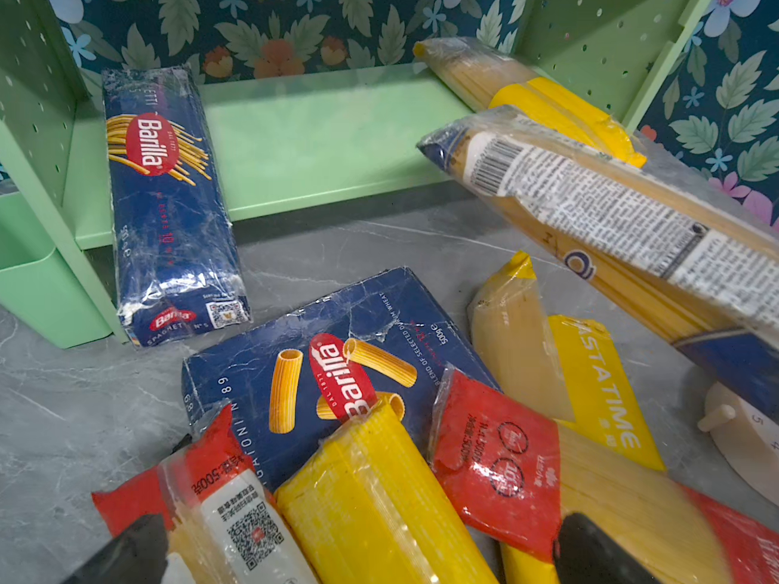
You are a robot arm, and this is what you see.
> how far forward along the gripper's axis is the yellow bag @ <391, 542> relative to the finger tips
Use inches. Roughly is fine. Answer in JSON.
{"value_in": 3}
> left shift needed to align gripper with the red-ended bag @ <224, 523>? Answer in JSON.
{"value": true}
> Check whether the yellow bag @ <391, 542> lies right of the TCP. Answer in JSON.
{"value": true}
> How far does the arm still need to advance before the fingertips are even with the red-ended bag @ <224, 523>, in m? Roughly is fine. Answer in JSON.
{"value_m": 0.08}
